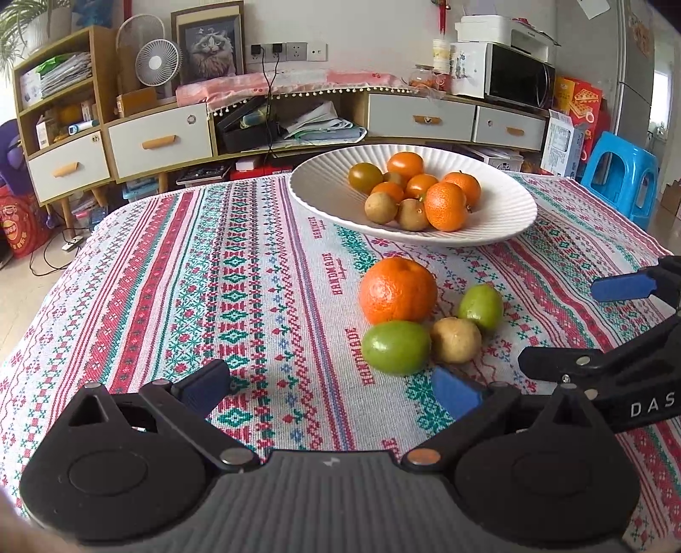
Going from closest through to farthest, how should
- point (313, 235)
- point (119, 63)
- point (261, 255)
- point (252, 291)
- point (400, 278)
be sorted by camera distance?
point (400, 278), point (252, 291), point (261, 255), point (313, 235), point (119, 63)

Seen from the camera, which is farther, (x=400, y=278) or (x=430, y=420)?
(x=400, y=278)

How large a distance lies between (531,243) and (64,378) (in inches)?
15.45

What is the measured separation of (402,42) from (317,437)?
1.494 meters

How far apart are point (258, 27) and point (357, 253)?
124.7cm

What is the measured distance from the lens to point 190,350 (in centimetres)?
16.6

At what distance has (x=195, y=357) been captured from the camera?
6.38 inches

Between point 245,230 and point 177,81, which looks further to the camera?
point 177,81

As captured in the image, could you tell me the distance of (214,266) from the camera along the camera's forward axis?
22.1 centimetres

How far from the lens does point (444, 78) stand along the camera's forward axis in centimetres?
111.3

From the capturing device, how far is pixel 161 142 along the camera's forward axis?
0.858 meters

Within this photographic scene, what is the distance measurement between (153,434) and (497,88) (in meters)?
1.434

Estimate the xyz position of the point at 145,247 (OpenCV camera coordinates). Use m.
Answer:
(-0.172, -0.041, 0.257)

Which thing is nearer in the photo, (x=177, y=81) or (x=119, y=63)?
(x=119, y=63)

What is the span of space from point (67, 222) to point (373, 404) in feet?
4.446

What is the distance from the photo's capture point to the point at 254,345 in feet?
0.558

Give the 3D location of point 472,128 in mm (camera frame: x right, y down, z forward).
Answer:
(585, -671, 1092)

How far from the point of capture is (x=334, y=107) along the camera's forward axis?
106.3 cm

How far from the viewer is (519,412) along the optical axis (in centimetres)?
7.8

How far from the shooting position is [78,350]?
0.160m

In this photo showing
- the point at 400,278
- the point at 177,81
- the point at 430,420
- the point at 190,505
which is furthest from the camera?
the point at 177,81

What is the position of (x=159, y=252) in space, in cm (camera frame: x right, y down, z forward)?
(-15.0, -3.4, 24.8)

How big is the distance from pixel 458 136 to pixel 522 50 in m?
0.597
